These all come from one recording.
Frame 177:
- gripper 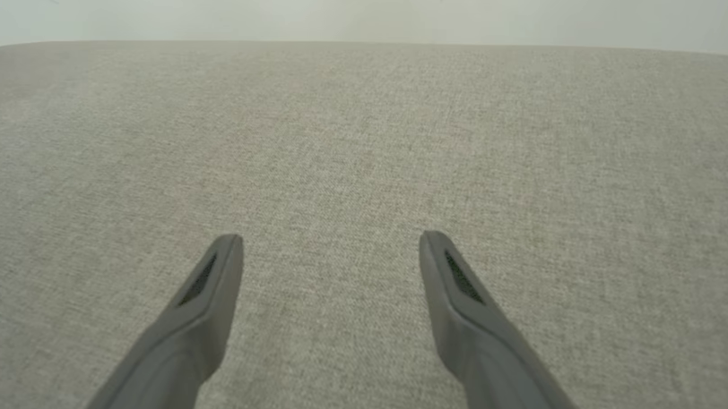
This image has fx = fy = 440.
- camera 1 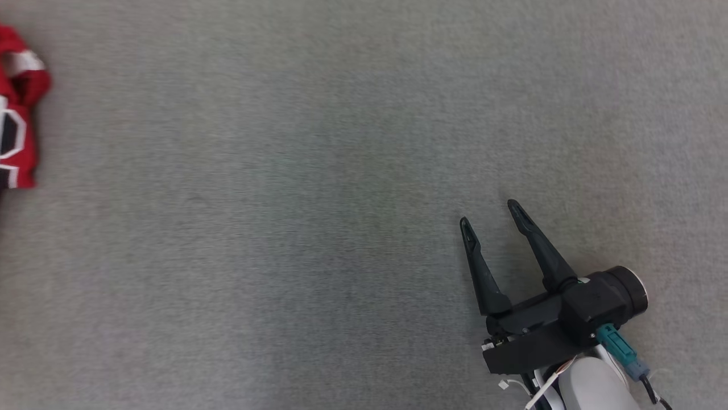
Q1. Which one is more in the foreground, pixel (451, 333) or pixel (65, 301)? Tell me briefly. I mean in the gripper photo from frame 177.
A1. Closer: pixel (451, 333)

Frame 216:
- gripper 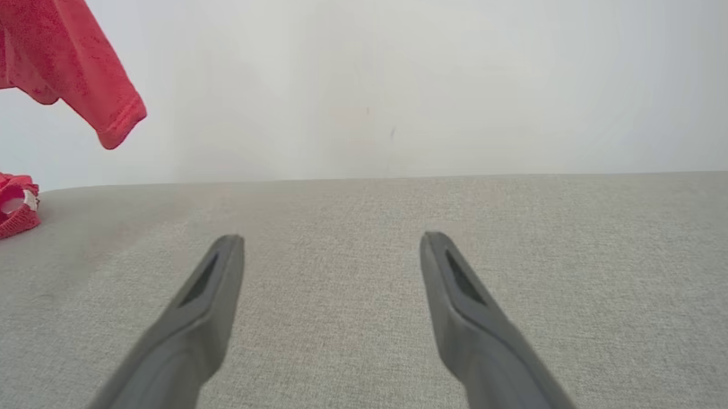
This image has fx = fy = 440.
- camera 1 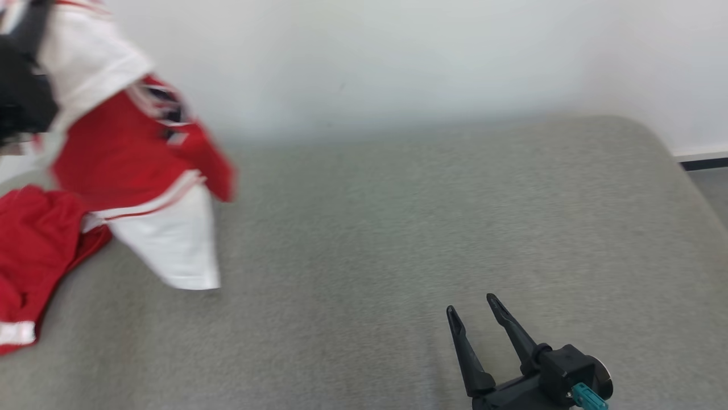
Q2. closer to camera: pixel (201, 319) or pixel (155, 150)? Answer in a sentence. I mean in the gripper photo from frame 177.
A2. That would be pixel (201, 319).

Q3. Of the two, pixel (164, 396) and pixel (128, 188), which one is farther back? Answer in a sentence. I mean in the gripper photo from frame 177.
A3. Pixel (128, 188) is the more distant one.

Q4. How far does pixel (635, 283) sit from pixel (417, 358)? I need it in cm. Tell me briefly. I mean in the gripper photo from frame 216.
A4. Close to 15.0 cm.

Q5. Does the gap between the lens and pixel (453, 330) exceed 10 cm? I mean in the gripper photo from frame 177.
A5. No.

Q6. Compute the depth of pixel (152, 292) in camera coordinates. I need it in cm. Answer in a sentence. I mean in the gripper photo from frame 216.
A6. It's 32.0 cm away.

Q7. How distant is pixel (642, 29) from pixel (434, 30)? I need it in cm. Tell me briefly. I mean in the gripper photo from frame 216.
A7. Estimated: 24.6 cm.

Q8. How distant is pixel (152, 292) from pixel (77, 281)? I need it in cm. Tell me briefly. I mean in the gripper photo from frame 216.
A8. Approximately 8.1 cm.

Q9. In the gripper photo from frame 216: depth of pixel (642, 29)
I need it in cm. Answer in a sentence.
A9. The camera is 54.2 cm from pixel (642, 29).

